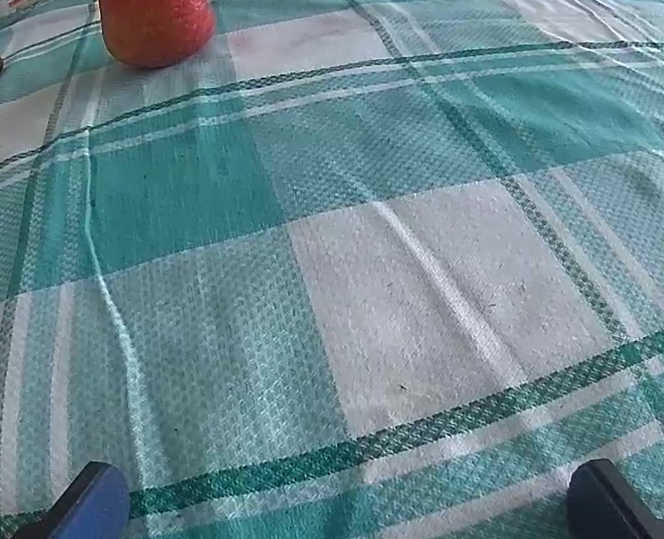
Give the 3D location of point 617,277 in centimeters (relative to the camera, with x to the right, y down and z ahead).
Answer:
(8.8, 0.1, 14.4)

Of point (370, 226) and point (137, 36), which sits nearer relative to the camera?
point (370, 226)

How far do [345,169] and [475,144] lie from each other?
2.04 inches

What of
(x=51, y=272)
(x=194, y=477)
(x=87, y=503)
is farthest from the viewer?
(x=51, y=272)

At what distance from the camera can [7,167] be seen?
8.36 inches

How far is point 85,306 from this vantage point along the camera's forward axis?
0.491 ft

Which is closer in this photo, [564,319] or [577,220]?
[564,319]

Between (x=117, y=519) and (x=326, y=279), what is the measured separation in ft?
0.282

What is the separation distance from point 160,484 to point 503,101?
198 mm

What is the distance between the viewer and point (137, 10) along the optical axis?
0.221 m

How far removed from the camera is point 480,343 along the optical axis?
132 millimetres

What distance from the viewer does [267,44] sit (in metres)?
0.262

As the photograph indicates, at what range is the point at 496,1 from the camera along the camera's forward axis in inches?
11.60

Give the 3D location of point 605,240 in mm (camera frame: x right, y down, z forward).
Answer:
(89, -11, 154)

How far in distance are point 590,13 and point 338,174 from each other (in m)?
0.243

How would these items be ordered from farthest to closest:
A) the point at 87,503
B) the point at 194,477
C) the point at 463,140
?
the point at 463,140 > the point at 194,477 > the point at 87,503

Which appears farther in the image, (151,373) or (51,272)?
(51,272)

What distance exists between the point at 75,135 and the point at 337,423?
7.35 inches

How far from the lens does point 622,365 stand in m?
0.123

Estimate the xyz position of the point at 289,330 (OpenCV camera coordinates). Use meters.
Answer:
(-0.011, 0.016, 0.139)

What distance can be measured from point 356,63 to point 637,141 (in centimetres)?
13.4

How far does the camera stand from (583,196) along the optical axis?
169 mm

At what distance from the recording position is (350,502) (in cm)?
10.7
